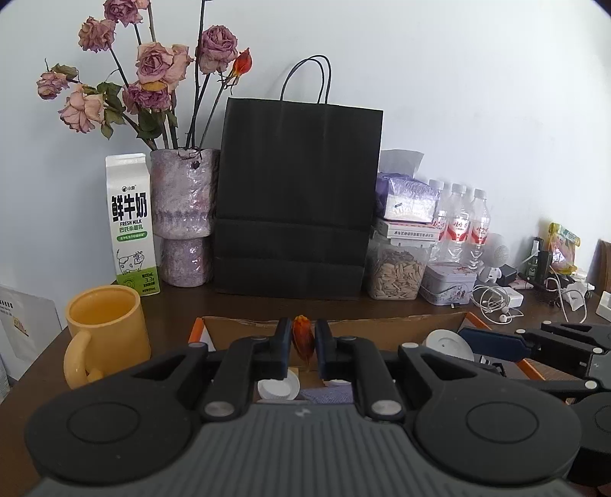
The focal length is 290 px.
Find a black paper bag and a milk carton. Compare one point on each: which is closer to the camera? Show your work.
Black paper bag: pixel (298, 198), depth: about 44.3 cm
Milk carton: pixel (132, 225), depth: about 37.9 cm
Comparison: 37.9 < 44.3
Closer to the camera: milk carton
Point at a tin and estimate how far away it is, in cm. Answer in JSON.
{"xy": [449, 285], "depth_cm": 47.9}
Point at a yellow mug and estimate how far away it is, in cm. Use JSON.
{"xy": [105, 331], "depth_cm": 22.1}
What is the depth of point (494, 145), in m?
0.531
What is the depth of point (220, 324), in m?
0.274
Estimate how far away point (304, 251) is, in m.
0.466
